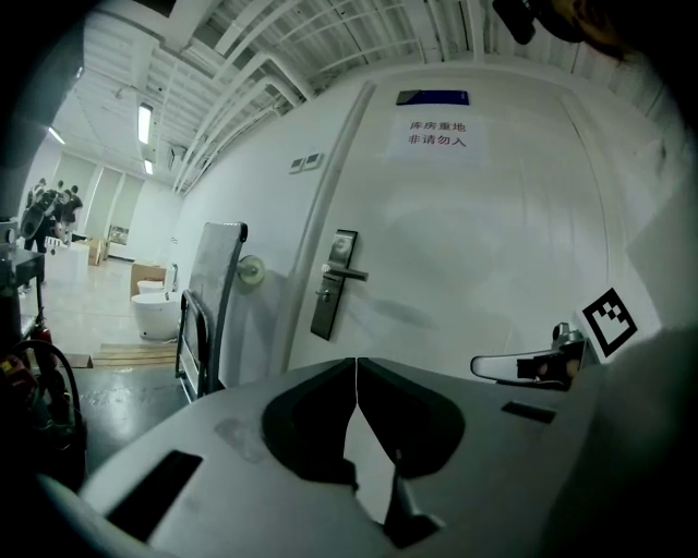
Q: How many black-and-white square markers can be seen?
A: There is one black-and-white square marker.
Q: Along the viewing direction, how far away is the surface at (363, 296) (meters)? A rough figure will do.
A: Roughly 0.44 m.
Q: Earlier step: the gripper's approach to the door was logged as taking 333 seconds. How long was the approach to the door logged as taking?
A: 333 seconds
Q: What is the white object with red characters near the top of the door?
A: It is a paper notice with Chinese writing on it.
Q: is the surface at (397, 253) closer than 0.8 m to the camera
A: yes
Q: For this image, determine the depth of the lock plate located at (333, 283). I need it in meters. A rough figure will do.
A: Estimated at 0.47 m.
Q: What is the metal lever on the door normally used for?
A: It is used to open the door.
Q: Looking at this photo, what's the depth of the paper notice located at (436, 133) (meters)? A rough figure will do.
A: Estimated at 0.39 m.
